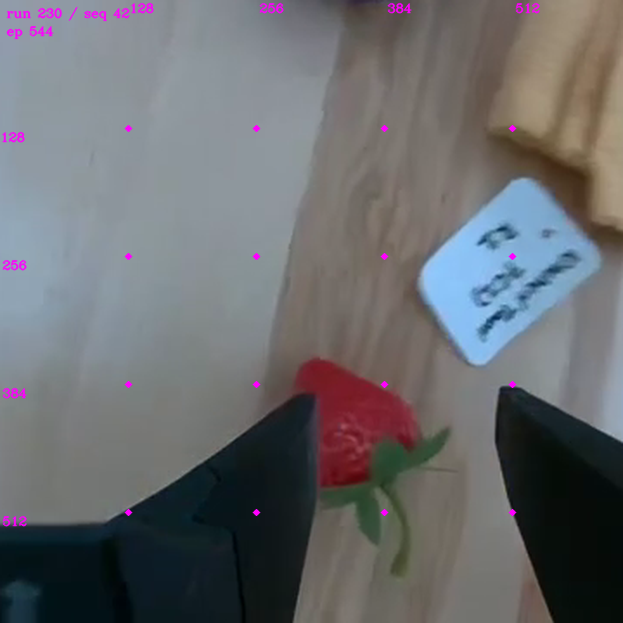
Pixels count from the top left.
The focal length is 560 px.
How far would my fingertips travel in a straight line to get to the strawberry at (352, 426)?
0.019 m
